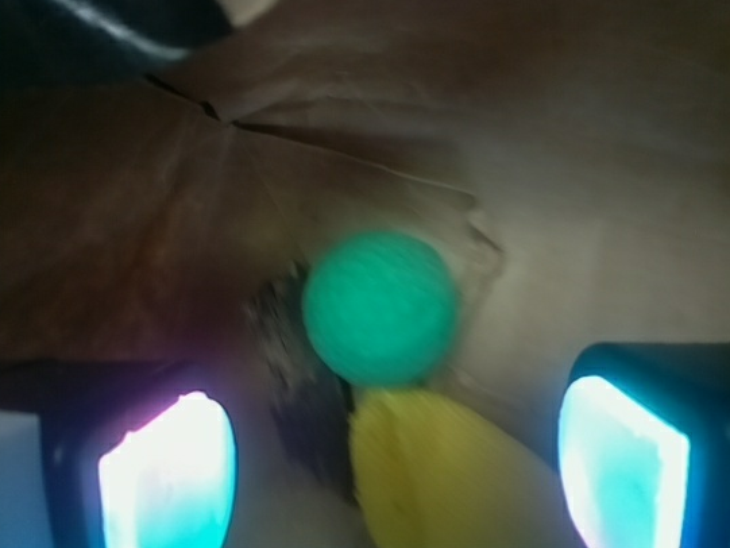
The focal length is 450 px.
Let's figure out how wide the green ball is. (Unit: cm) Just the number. 3.8
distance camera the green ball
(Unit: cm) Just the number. 10.5
